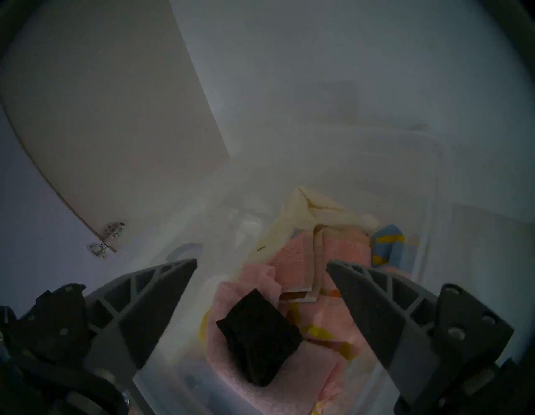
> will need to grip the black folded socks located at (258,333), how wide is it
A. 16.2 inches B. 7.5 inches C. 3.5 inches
C
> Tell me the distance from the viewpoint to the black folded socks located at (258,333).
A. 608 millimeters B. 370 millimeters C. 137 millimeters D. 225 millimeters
D
